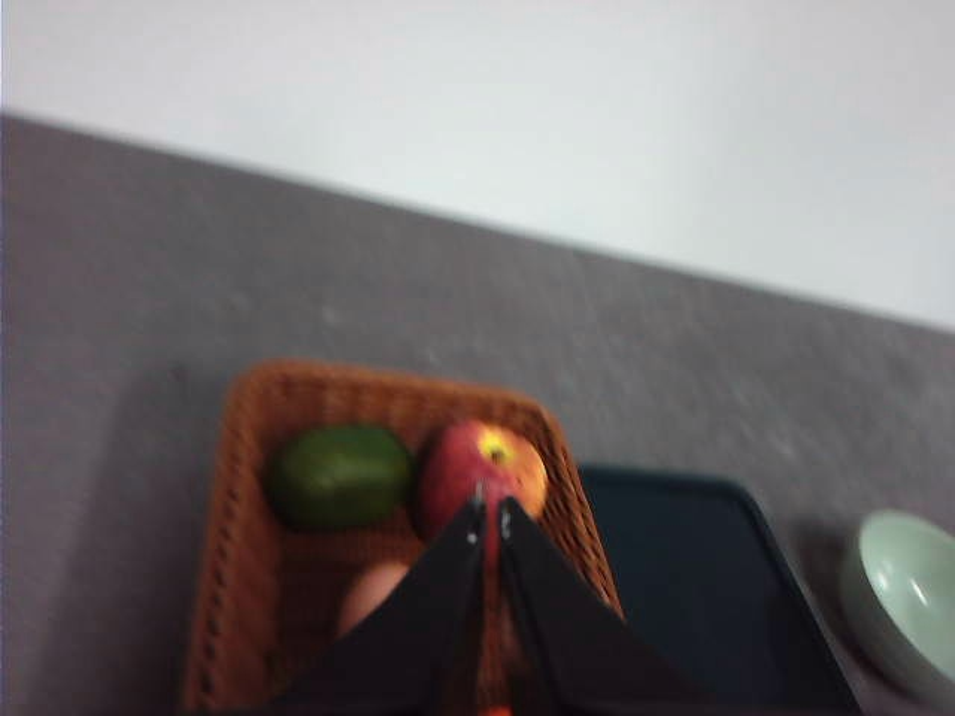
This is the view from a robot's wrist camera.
width of the green fruit (inches): 2.0
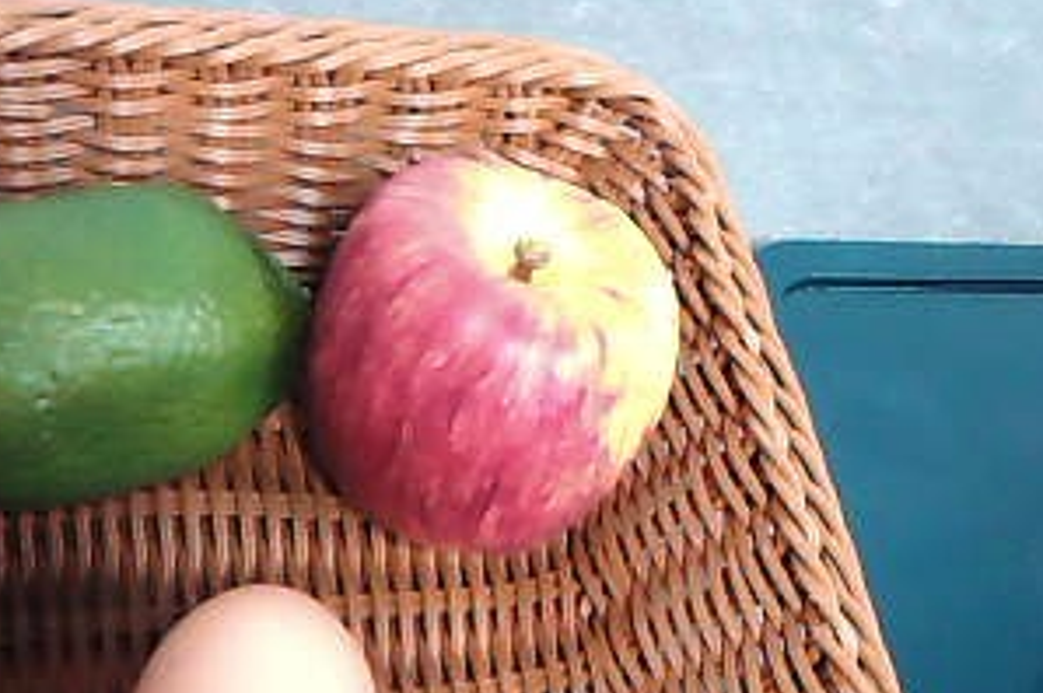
width of the apple near (495,316) (inches): 2.7
